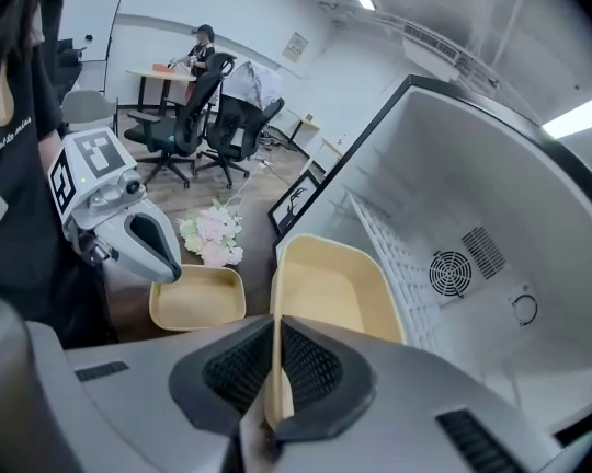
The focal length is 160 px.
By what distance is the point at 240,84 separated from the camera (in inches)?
34.89

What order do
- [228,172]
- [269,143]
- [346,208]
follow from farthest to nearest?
[269,143]
[228,172]
[346,208]

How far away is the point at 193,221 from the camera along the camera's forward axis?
0.32 m

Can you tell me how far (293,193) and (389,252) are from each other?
34.5 centimetres

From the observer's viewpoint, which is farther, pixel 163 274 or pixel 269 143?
pixel 269 143

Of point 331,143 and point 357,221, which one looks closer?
point 357,221

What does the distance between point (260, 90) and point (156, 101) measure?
2.48 metres

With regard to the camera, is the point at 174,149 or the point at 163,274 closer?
the point at 163,274

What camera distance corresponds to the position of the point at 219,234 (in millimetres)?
320

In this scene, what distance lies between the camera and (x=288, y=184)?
2420mm

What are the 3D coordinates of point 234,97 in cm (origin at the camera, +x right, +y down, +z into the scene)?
(-44.0, -104.1, 97.0)

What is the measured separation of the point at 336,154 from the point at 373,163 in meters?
3.43

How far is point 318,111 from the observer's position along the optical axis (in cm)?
312.1

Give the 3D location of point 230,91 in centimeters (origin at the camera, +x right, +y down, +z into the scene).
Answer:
(-44.2, -104.1, 90.0)

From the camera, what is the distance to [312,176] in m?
0.46

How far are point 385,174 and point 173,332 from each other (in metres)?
0.48

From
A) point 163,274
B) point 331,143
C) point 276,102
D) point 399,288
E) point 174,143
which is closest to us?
point 163,274

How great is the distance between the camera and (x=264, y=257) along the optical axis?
448mm

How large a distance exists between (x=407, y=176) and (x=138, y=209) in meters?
0.44

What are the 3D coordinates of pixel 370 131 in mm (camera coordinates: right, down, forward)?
(119, -164, 228)

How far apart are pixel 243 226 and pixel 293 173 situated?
98.88 inches

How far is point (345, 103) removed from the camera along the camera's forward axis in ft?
9.04

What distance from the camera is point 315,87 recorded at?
293.2 cm
